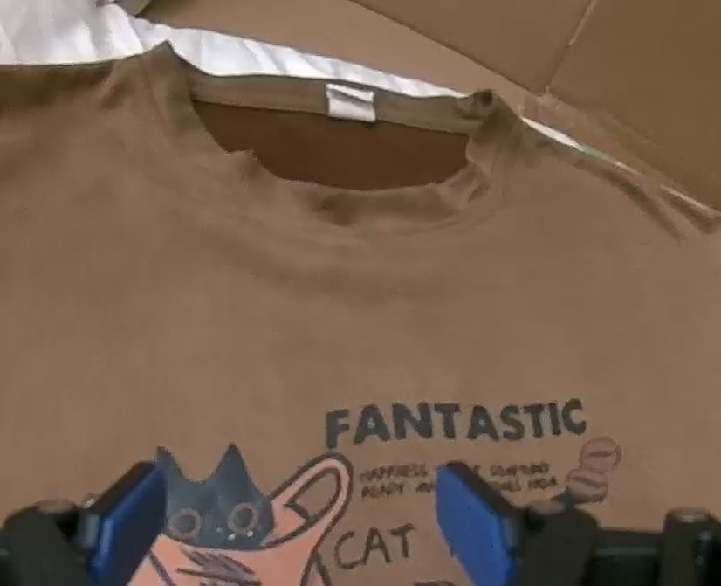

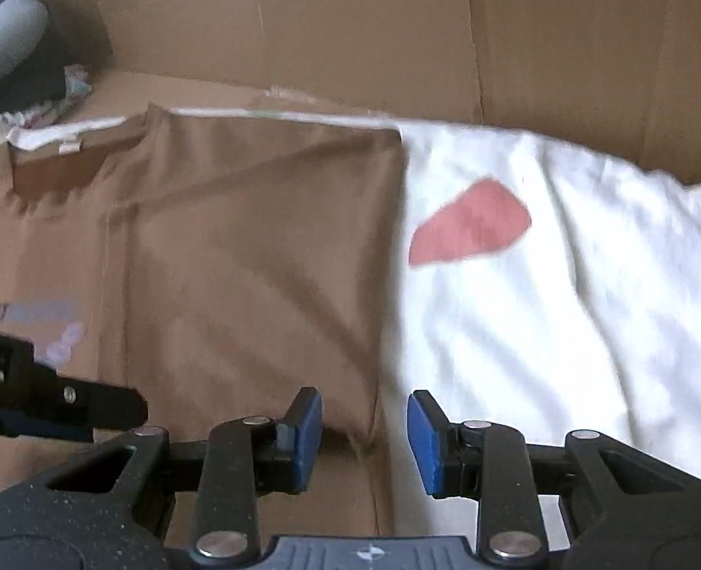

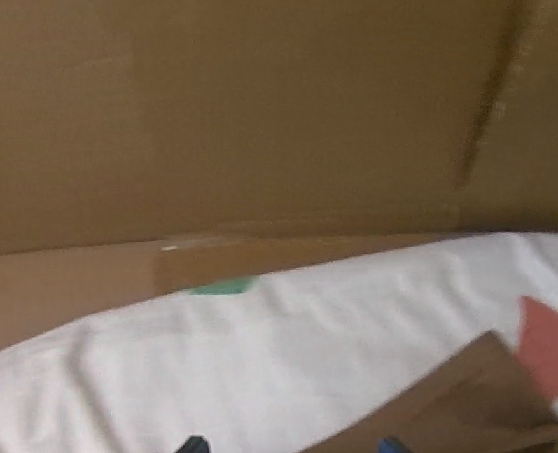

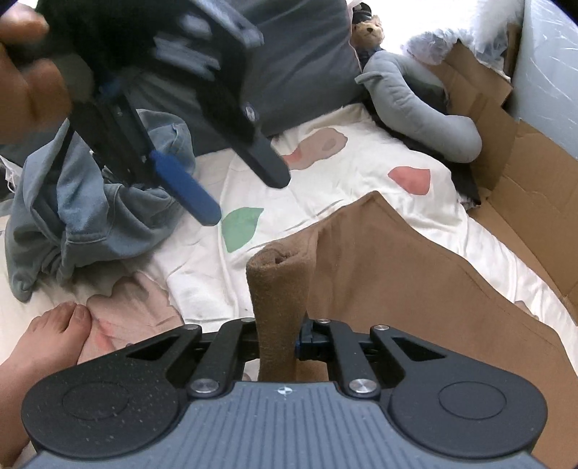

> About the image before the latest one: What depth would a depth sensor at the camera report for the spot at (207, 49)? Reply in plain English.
I'd say 25.2 cm.
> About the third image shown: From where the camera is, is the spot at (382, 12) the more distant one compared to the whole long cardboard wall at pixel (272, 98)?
no
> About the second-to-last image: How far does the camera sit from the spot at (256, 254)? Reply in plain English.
That's 35.0 cm.
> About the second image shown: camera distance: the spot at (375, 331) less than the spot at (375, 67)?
yes
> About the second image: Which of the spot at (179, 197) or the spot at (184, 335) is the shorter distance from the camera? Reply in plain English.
The closer one is the spot at (184, 335).
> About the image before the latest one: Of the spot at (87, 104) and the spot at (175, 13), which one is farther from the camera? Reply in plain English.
The spot at (87, 104) is the more distant one.
